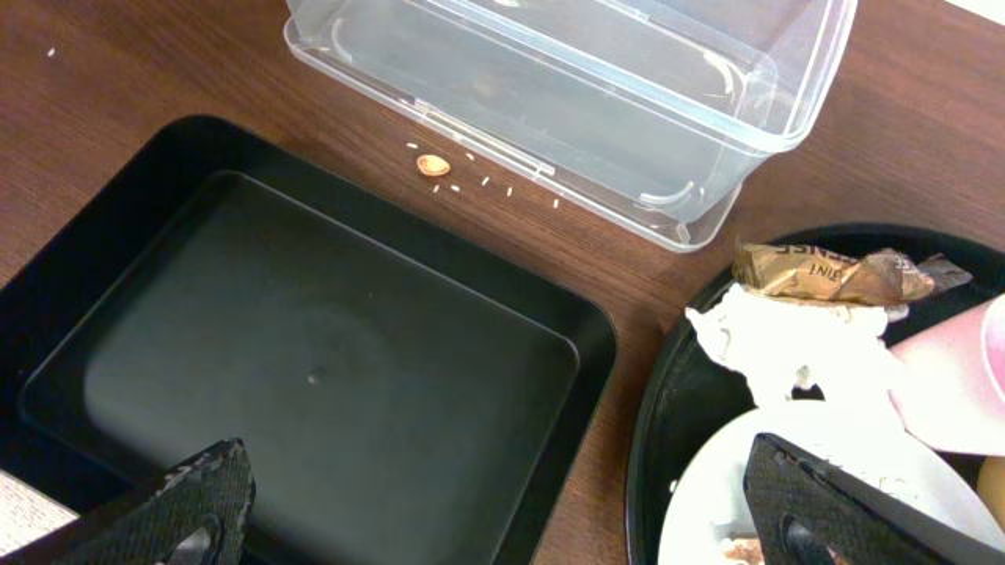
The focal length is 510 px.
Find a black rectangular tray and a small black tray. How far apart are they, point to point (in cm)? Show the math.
Black rectangular tray: at (245, 306), depth ≈ 28.1 cm
Small black tray: at (696, 397), depth ≈ 28.3 cm
Difference in the image plane ≈ 25.5 cm
Depth difference = 28.3 - 28.1 = 0.2 cm
Straight-line distance = √(difference in the image plane² + depth difference²) = √(25.5² + 0.2²) = 25.5 cm
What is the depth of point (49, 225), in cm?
28.8
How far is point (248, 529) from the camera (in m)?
0.24
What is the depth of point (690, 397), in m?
0.28
